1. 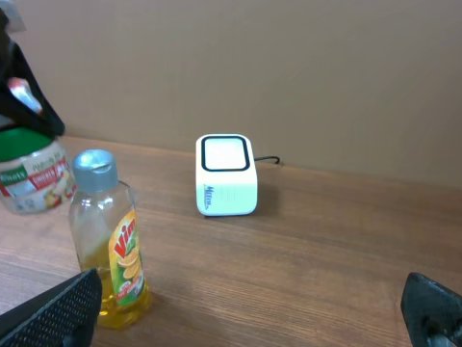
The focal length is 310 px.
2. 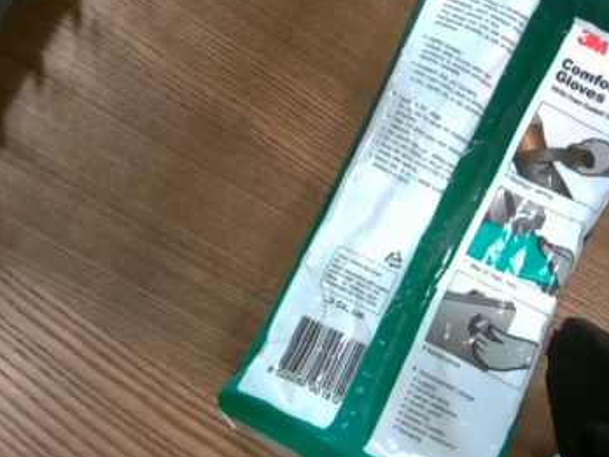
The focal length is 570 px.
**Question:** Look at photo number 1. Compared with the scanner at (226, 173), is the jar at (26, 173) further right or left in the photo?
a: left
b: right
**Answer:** a

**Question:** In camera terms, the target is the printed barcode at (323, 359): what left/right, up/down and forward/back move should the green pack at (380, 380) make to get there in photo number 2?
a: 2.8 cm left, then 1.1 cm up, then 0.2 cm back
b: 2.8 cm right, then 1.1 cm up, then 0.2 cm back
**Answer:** a

